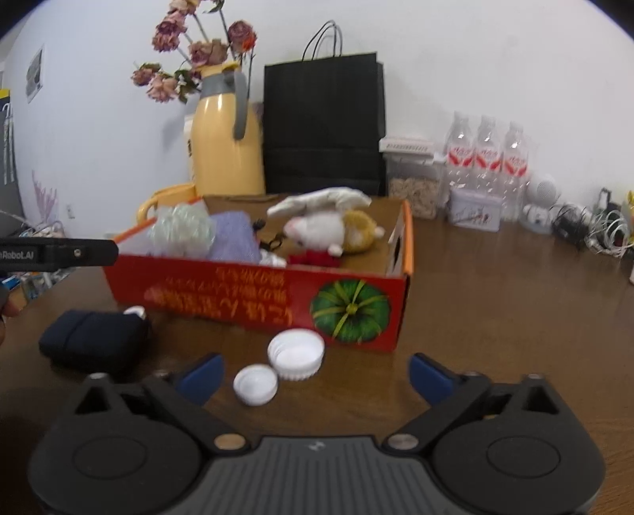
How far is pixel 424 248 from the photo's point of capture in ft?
1.346

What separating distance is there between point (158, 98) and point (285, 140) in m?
0.309

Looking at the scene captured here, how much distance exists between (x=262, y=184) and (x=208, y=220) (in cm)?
31.3

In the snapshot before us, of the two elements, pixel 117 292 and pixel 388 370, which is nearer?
pixel 388 370

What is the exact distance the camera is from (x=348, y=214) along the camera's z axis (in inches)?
13.86

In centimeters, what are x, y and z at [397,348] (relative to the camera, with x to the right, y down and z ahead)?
(6.5, 5.1, 23.2)

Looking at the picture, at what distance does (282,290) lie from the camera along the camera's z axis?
21.8cm

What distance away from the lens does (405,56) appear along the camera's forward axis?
0.479 m

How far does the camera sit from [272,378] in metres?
0.195

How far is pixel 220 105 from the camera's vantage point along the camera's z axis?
43.5cm

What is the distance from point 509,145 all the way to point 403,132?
0.242 meters

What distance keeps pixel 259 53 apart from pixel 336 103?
1.000 ft

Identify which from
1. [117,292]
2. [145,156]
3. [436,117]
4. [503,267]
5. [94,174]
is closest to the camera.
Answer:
[117,292]

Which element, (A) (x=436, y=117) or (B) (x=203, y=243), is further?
(A) (x=436, y=117)

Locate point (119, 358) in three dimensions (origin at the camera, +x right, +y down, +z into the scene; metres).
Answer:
(-0.159, 0.058, 0.192)

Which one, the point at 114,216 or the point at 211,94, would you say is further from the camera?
the point at 114,216

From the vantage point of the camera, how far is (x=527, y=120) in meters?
0.449

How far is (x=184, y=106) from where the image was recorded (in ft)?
2.293

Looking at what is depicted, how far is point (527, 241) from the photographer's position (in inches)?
17.54

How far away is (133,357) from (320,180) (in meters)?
0.486

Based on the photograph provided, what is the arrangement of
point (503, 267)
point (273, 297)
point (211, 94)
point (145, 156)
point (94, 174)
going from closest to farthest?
1. point (273, 297)
2. point (503, 267)
3. point (211, 94)
4. point (145, 156)
5. point (94, 174)

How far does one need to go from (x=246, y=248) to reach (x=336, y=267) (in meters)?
0.105

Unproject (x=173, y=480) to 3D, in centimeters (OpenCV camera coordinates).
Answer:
(-2.6, 3.5, 4.0)
